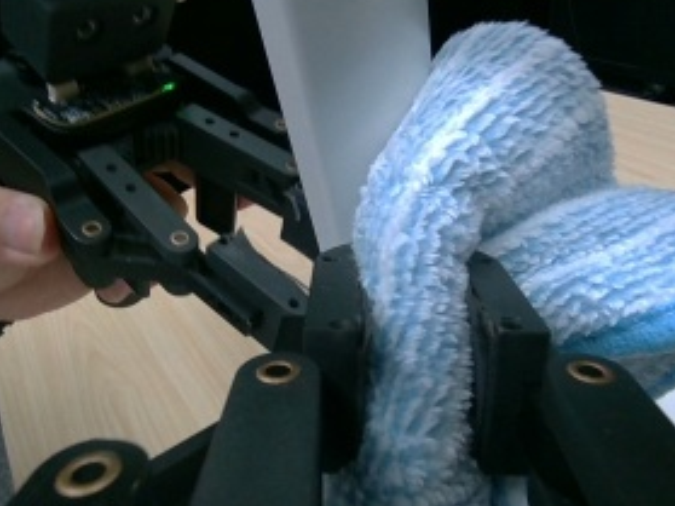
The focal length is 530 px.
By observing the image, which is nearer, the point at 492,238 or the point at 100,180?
the point at 492,238

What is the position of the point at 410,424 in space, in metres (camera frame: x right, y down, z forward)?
(0.011, 0.026, 0.078)

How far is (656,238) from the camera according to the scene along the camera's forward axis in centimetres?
9.0

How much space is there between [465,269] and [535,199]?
0.067ft

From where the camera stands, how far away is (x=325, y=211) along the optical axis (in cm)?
12.4

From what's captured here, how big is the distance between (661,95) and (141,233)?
74.03 inches

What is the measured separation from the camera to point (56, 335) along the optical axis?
16.76 inches

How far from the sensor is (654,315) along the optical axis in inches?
3.37

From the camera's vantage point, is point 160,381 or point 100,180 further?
point 160,381

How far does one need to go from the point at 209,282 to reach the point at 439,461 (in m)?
0.092

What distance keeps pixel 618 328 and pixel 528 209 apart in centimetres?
2.6

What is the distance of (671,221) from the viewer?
0.297 ft

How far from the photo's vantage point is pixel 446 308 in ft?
0.276

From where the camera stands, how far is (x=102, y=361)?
39.0cm

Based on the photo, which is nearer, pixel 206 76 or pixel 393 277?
pixel 393 277

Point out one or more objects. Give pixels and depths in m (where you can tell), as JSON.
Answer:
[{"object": "fluffy blue cloth", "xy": [569, 228], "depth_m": 0.094}, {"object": "post", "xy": [352, 73]}]

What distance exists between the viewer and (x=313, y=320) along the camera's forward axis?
78 millimetres

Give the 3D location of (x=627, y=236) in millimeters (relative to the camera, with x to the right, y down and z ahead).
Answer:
(51, -3, 91)
